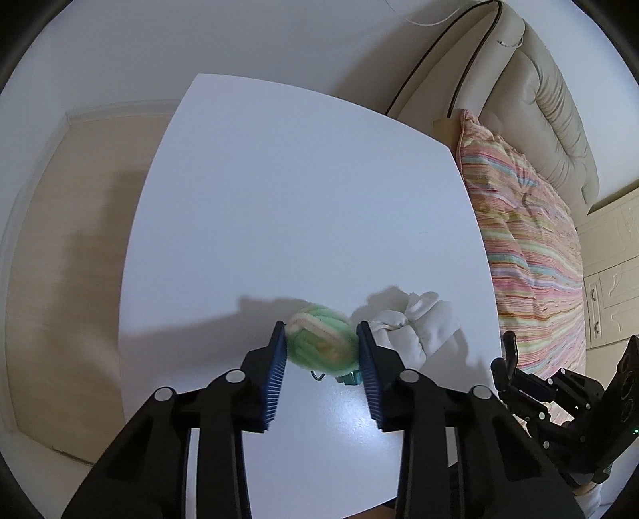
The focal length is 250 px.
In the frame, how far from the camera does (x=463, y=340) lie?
0.639ft

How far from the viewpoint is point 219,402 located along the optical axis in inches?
2.51

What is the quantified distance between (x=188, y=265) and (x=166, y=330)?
0.039m

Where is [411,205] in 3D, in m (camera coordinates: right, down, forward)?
(0.084, -0.060, 0.214)

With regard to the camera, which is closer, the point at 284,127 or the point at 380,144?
the point at 284,127

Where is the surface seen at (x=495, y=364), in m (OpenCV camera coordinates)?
(0.130, 0.071, 0.140)

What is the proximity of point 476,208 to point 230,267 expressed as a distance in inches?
20.79

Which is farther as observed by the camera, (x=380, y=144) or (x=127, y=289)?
(x=380, y=144)

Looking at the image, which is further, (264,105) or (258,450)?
(264,105)

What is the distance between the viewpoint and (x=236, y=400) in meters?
0.068

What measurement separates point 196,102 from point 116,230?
576 millimetres

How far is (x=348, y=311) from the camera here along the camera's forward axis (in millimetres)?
157

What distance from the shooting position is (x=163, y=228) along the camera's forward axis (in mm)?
124

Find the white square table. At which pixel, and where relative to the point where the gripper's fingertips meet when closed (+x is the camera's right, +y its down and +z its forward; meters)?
(304, 208), offset (-0.012, -0.078, 0.036)

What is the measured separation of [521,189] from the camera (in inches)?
18.21

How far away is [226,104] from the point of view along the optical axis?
168 mm

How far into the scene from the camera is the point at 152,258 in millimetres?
117

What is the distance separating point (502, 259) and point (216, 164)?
51.4 cm
